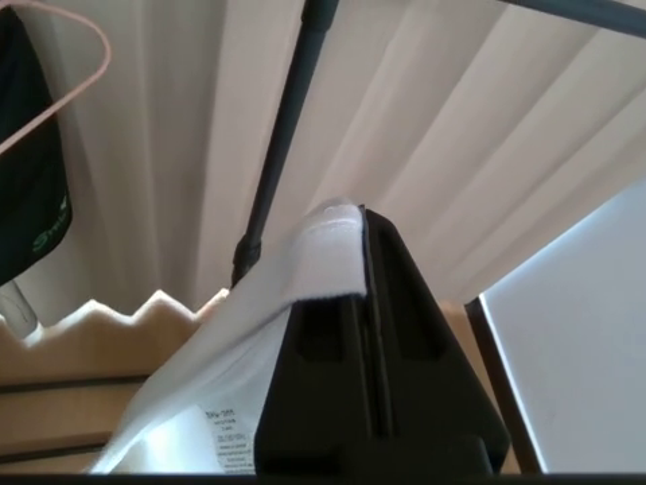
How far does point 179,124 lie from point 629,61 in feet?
2.597

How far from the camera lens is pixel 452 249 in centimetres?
127.4

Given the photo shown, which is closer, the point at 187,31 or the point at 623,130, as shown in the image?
the point at 187,31

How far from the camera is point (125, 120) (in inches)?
28.57

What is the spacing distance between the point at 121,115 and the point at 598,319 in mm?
1226

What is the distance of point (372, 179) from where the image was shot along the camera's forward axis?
94.8 centimetres

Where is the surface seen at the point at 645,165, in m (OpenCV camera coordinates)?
(0.761, -0.183, 1.024)

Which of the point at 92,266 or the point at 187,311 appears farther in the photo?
the point at 187,311

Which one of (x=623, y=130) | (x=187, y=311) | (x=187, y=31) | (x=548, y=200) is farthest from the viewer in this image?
(x=187, y=311)

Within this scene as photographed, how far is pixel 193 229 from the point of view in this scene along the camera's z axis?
970 millimetres

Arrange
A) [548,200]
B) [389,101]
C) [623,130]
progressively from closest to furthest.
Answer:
[389,101] < [623,130] < [548,200]

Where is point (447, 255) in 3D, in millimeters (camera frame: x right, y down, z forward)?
(371, 38, 1303)

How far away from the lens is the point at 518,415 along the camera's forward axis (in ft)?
4.616

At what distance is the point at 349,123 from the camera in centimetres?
78.1

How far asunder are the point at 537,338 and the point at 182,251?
3.567 ft

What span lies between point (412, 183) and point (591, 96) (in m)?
0.374

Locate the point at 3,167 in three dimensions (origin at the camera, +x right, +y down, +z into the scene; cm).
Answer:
(-37.2, -8.7, 50.0)

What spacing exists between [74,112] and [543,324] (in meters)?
1.327

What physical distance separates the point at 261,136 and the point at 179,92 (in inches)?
6.28

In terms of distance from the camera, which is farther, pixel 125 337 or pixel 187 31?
pixel 125 337

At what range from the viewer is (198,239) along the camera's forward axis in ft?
3.240

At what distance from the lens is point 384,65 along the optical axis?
68.4cm

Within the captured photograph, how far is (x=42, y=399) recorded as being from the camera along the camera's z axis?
1.101 metres
